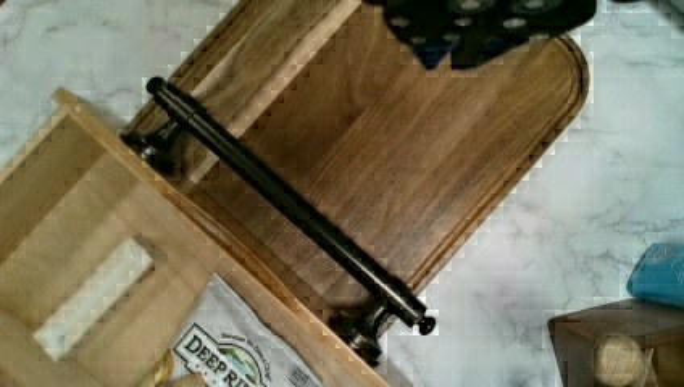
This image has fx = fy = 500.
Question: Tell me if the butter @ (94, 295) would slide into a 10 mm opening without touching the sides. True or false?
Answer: False.

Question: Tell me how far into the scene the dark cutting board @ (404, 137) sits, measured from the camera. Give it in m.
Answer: About 0.464 m.

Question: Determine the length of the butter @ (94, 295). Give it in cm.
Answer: About 11.7 cm.

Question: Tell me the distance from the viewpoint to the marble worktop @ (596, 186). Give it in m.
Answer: About 0.465 m.

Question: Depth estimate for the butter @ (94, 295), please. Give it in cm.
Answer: About 42.2 cm.

